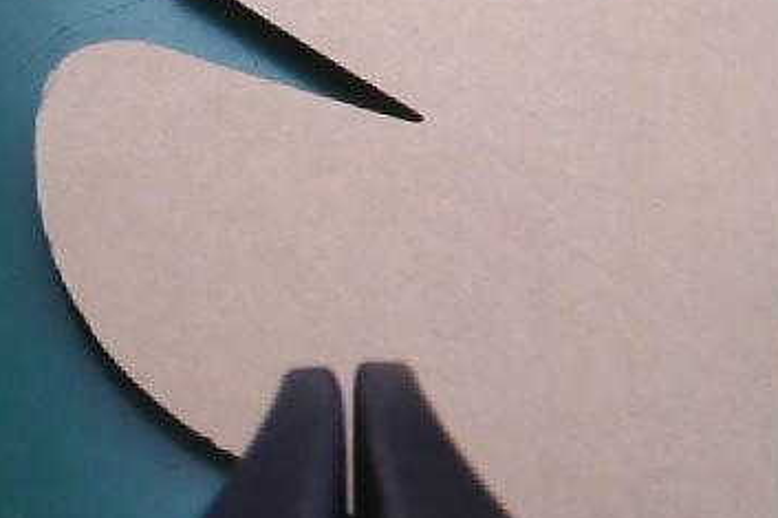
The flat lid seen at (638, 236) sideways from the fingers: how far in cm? Right: 6.6 centimeters
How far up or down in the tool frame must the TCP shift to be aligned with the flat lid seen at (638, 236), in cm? Down: 3.1 centimeters
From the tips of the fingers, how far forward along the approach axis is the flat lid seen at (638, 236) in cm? 12.1 centimeters
